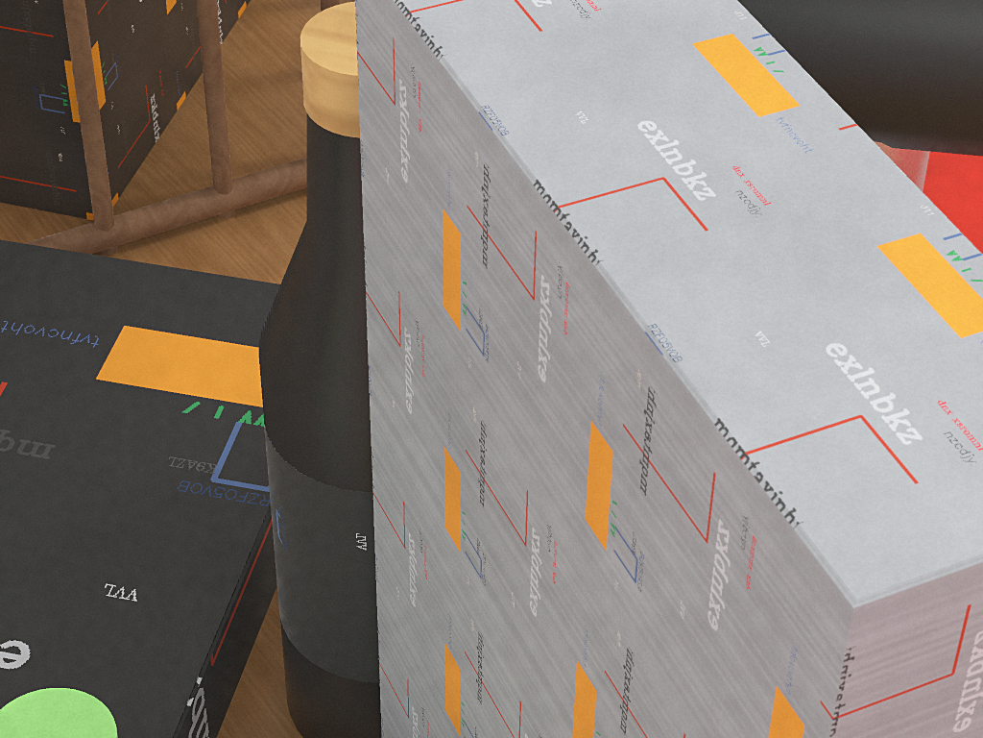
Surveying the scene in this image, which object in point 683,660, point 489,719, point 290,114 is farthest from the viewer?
point 290,114

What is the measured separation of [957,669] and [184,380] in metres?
0.41

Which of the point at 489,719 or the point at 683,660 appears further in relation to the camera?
the point at 489,719

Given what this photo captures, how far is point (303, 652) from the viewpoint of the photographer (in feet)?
1.99

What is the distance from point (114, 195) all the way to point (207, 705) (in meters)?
0.26

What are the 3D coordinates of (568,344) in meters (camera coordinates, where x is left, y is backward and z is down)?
(-0.013, -0.381, -0.004)

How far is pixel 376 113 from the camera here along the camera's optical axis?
0.45 metres

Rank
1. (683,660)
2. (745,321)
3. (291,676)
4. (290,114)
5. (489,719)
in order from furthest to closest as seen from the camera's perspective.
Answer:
1. (290,114)
2. (291,676)
3. (489,719)
4. (683,660)
5. (745,321)

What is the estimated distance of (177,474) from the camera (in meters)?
0.67

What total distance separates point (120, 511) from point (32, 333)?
3.48 inches

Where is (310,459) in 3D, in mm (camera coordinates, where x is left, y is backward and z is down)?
(45, -549, 23)

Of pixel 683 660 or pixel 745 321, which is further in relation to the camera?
pixel 683 660

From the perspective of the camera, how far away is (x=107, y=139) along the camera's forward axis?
0.80 meters

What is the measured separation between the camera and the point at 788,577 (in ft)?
1.06

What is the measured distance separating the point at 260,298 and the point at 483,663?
26.9cm

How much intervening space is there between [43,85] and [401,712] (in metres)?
0.31

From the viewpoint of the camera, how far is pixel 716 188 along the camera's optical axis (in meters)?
0.37

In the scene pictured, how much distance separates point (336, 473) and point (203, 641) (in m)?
0.10

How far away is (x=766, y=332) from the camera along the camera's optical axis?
346 mm

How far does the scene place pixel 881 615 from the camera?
1.015 ft

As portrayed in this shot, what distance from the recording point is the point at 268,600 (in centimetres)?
67.1

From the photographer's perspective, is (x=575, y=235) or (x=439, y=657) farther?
(x=439, y=657)

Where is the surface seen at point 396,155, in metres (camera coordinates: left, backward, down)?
(0.019, -0.442, -0.043)
